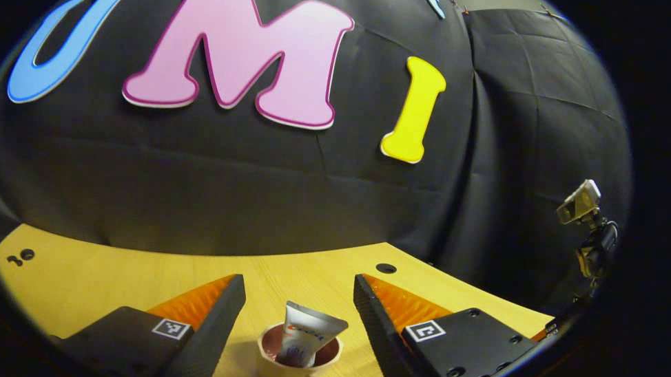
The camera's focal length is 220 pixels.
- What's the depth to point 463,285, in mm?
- Looks like 435 mm.
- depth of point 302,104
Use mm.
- Estimated at 345 mm.
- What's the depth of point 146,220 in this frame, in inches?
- About 11.0 in.
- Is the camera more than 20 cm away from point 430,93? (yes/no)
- yes
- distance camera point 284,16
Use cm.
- Somewhere near 25.6 cm.
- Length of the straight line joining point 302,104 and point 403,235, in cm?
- Straight line: 52.6 cm.
